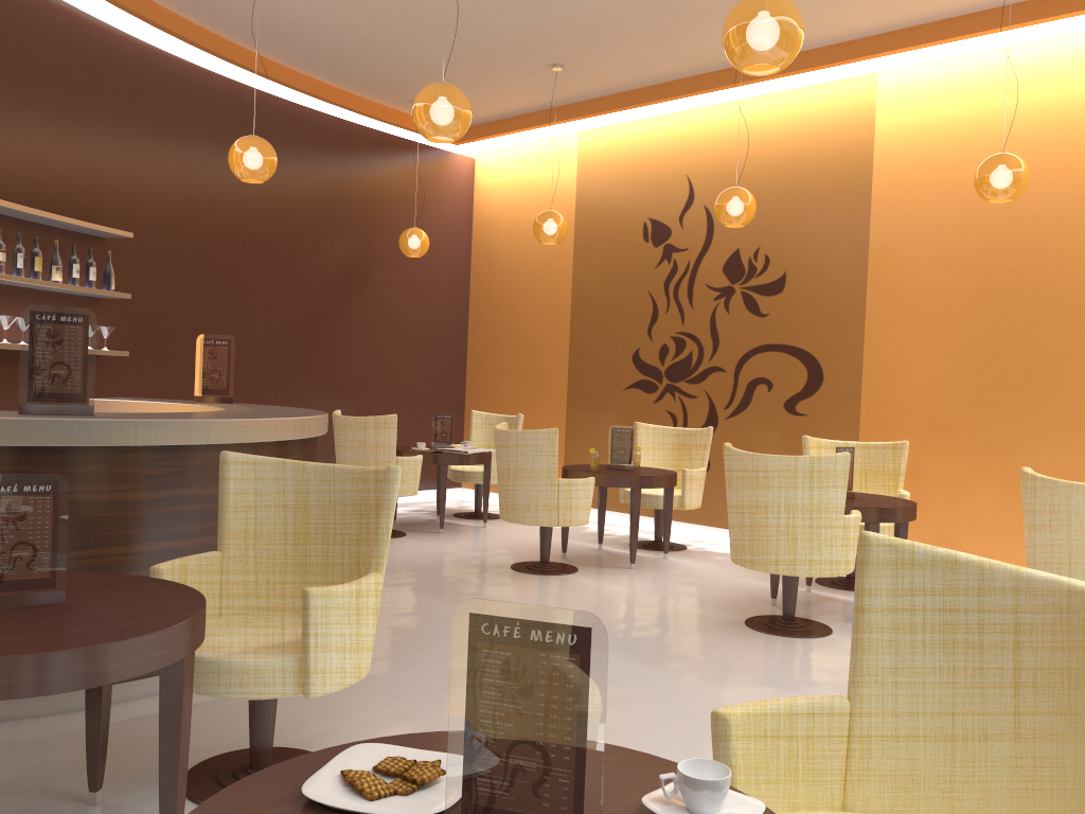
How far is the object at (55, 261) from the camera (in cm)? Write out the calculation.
Edges: (57, 239), (55, 282)
True size ≈ 29.1 cm
Apparent size = √((57 - 55)² + (282 - 239)²) = 43 px
Focal length ≈ 940 px
Distance = focal length × true size / apparent size = 940 × 29.1 / 43 = 636.1 cm
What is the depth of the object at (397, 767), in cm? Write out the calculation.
Edges: (372, 771), (416, 761)
True size ≈ 7.0 cm
Apparent size = √((416 - 372)² + (771 - 761)²) = 45 px
Distance = focal length × true size / apparent size = 940 × 7.0 / 45 = 146.2 cm
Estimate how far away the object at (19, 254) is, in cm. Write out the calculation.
Edges: (18, 232), (18, 276)
True size ≈ 28.6 cm
Apparent size = 276 - 232 = 44 px
Distance = focal length × true size / apparent size = 940 × 28.6 / 44 = 611.0 cm
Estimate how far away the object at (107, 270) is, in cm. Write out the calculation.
Edges: (110, 252), (107, 290)
True size ≈ 27.9 cm
Apparent size = √((110 - 107)² + (290 - 252)²) = 38 px
Distance = focal length × true size / apparent size = 940 × 27.9 / 38 = 690.2 cm
